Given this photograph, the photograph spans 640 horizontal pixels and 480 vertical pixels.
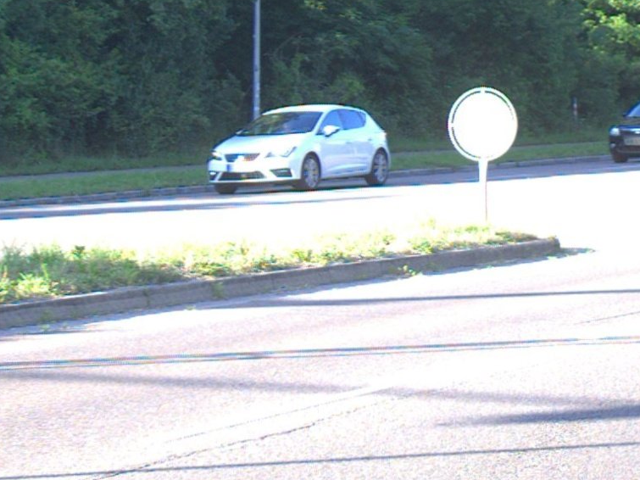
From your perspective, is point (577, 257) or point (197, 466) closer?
point (197, 466)

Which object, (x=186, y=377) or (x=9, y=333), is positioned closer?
(x=186, y=377)

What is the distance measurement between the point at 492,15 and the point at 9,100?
2115 centimetres

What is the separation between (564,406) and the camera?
46.3ft

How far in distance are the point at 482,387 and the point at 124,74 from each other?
144 feet

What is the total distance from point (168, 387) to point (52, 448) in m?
2.41

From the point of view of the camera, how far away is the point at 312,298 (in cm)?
2078

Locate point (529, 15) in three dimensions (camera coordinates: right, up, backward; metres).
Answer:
(5.25, 5.58, -72.78)

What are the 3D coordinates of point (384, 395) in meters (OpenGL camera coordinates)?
(0.32, -0.76, -14.36)

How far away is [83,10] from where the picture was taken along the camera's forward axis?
189ft

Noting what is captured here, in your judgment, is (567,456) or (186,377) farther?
(186,377)

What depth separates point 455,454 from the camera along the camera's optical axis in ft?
40.2

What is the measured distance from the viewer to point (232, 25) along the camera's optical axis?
62636 millimetres

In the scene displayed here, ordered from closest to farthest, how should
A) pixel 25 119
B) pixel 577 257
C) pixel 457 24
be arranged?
pixel 577 257 < pixel 25 119 < pixel 457 24

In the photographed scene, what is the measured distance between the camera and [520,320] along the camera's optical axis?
1897 cm

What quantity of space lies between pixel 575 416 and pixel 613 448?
1113 millimetres

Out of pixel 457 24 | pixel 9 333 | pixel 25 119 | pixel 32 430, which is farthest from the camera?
pixel 457 24

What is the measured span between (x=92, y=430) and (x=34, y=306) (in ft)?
18.7

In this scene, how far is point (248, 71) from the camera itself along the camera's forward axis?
69033 mm

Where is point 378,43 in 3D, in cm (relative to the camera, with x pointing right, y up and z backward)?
(136, 451, -6724)

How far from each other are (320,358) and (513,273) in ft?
24.6

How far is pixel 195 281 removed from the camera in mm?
20403

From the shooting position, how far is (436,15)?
238 feet
